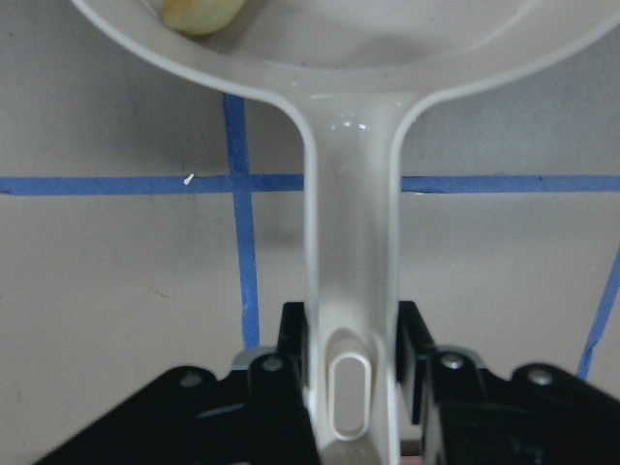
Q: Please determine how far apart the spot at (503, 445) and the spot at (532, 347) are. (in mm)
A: 247 mm
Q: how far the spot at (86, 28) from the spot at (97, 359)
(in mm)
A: 190 mm
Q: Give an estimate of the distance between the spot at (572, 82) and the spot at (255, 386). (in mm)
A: 236 mm
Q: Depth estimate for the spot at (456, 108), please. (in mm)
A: 240 mm
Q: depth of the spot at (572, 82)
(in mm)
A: 239 mm
